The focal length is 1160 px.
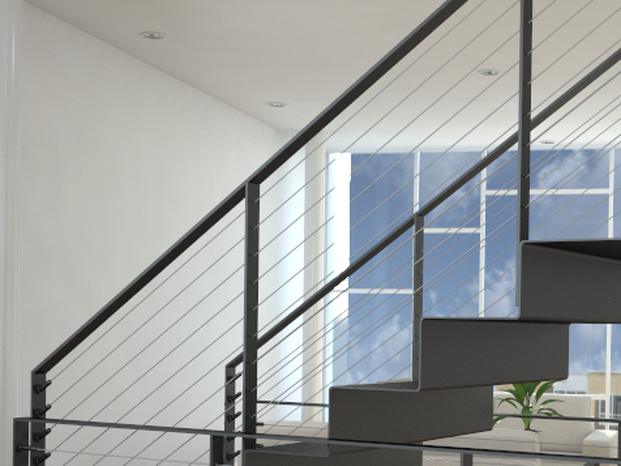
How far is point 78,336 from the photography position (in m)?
3.21

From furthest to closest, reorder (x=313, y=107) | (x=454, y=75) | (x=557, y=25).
1. (x=313, y=107)
2. (x=454, y=75)
3. (x=557, y=25)

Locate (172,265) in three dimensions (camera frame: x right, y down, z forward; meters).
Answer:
(-0.79, 0.19, 6.81)

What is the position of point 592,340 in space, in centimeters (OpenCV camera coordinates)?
(220, 83, 886)

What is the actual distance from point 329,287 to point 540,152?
18.5ft

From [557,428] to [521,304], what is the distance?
484cm

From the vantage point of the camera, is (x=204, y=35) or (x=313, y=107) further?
(x=313, y=107)

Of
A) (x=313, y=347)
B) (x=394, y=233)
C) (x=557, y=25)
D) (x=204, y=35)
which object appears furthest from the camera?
(x=313, y=347)

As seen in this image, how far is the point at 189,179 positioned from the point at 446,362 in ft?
14.8

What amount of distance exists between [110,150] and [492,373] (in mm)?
3617

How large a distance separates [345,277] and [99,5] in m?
2.26

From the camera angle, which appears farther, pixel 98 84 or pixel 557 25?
pixel 98 84

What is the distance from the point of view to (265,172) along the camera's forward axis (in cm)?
291

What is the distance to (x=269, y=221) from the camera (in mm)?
8362

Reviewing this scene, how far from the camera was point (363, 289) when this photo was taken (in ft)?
30.9

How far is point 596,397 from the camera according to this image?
8.78 meters

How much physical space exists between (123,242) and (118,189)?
275 mm

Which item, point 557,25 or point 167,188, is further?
point 167,188

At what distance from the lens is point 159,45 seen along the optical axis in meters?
6.11

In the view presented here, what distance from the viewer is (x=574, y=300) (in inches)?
108

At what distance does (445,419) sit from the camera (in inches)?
127

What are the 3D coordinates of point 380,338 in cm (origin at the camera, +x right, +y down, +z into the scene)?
(57, 86, 937)

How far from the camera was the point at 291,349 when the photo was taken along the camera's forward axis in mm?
8791
